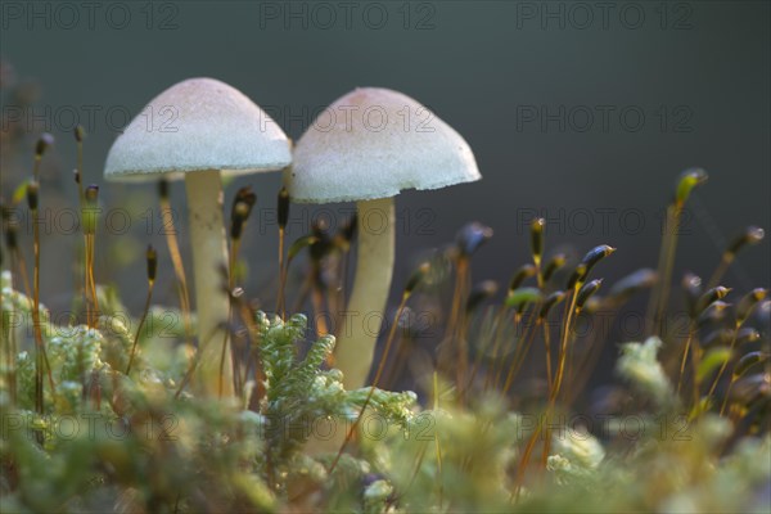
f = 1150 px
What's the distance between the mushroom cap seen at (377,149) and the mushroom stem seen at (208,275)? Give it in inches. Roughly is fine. About 1 in.
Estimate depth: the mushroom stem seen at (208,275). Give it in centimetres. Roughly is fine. It's about 12 cm away.
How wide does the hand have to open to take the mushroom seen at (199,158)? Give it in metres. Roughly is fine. It measures about 0.02 m.
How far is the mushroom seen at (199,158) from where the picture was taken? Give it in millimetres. Depth: 107 mm.
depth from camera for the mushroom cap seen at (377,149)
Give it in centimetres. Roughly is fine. Looks like 11 cm.
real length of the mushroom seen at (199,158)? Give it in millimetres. 30 mm or so.
